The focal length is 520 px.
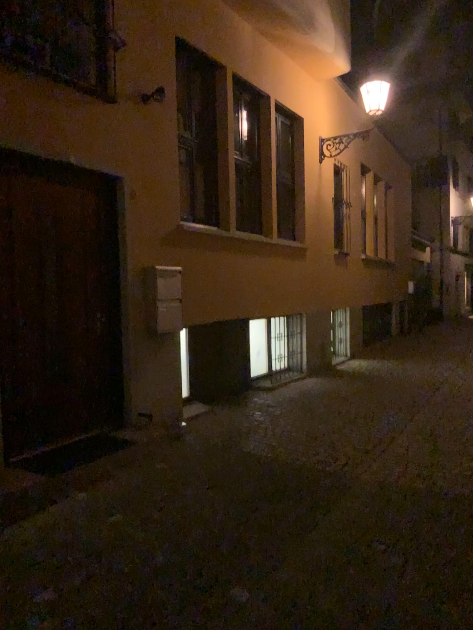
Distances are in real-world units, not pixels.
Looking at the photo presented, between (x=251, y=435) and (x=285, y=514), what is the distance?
1534 mm

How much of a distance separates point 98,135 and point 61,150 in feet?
1.52

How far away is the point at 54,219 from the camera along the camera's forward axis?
4363 mm

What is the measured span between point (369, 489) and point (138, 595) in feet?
6.32

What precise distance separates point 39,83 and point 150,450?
10.1 feet

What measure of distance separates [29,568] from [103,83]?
3.84 meters

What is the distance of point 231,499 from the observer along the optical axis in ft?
11.9

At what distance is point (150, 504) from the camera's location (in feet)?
11.4

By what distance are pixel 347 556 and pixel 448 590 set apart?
0.54 m

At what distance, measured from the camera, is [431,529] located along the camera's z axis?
3.17m

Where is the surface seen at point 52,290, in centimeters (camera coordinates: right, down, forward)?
(-153, -15, 437)

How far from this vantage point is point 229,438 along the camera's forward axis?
4.87m

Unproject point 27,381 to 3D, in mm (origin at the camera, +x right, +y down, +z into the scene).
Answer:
(-1658, 584, 4176)

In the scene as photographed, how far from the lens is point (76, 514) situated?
10.8 ft

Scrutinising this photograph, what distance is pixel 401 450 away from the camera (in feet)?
15.2

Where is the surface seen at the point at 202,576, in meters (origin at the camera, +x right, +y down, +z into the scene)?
(-0.17, 1.39, 2.72)

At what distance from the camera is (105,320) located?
4.87 m

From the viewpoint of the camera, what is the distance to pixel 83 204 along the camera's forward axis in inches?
182
